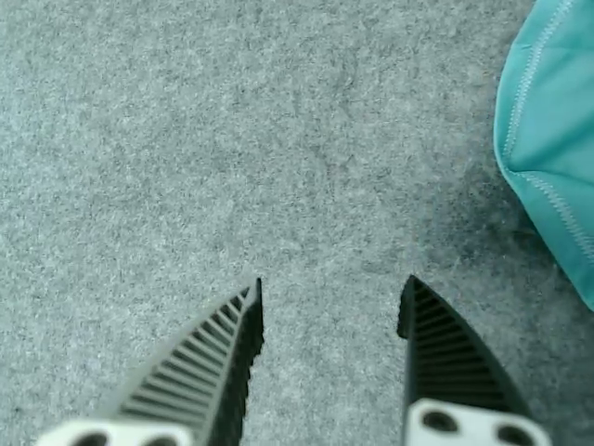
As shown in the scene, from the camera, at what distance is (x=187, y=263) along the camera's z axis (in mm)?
261

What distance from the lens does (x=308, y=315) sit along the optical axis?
0.233m

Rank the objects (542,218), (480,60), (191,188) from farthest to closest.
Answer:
(191,188) → (480,60) → (542,218)

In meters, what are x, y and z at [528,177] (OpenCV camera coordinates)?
(0.114, -0.022, 0.205)

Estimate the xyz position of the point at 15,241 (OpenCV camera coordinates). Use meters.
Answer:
(-0.202, 0.012, 0.304)

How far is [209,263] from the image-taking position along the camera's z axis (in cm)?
25.6

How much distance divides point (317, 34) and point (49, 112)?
207mm

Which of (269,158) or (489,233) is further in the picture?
(269,158)

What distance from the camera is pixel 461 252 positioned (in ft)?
0.706

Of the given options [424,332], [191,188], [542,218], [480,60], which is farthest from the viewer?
[191,188]

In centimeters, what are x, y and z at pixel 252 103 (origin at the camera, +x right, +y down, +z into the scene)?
(-2.6, -7.6, 26.5)

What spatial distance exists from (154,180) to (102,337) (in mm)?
106

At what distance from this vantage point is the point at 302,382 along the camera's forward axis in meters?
0.229

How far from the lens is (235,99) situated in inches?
10.58

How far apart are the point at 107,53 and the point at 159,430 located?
0.305 meters

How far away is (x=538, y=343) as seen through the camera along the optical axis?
0.199 meters

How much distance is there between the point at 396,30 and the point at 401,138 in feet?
0.216

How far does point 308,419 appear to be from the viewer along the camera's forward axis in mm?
225

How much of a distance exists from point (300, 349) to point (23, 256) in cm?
21.3

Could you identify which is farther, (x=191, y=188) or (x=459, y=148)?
(x=191, y=188)

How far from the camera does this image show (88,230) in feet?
0.939

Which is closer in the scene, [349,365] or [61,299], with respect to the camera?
[349,365]

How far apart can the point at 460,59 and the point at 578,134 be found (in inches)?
2.81
